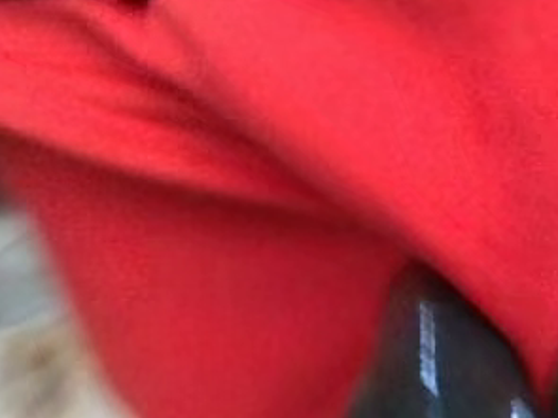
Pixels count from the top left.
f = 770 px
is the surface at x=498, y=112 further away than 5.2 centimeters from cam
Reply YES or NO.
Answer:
YES
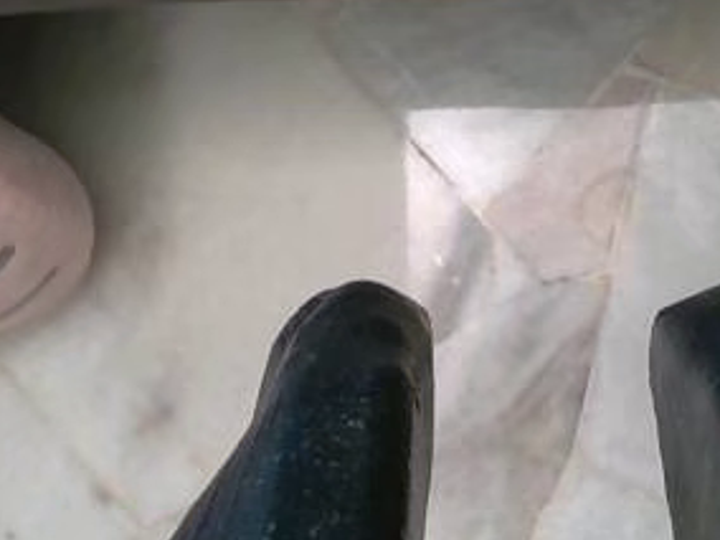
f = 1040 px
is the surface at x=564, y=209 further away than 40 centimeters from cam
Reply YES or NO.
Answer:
YES
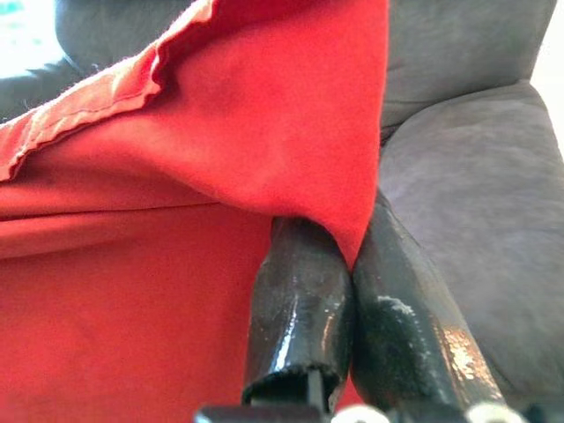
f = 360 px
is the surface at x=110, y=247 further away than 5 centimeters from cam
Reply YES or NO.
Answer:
YES
